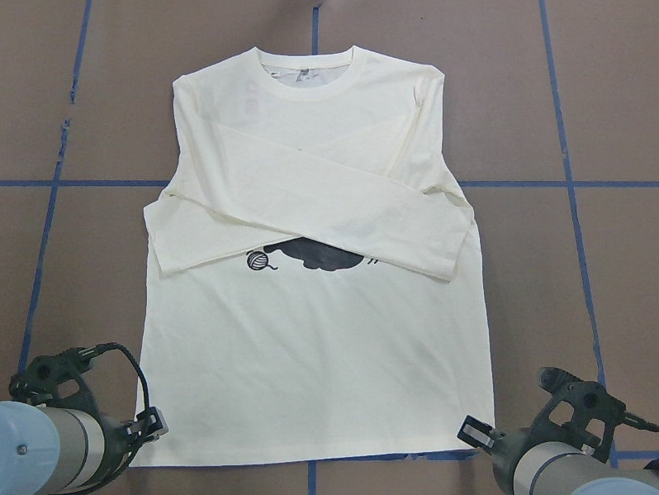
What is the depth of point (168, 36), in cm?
99.2
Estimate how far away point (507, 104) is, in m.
0.96
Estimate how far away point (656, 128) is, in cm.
93.8
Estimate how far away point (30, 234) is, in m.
0.86
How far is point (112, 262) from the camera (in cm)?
85.3
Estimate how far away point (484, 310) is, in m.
0.80
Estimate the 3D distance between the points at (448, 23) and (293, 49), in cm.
27.9
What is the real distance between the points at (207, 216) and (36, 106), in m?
0.35
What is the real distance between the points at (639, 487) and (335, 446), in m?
0.43
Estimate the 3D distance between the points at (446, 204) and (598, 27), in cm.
45.6
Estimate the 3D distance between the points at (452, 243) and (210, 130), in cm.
42.3
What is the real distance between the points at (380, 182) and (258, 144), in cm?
20.5
